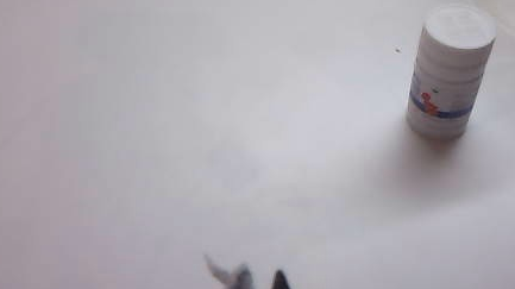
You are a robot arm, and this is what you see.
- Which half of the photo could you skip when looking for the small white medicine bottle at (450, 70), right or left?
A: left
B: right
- A
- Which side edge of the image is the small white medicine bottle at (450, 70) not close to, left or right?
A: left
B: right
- A
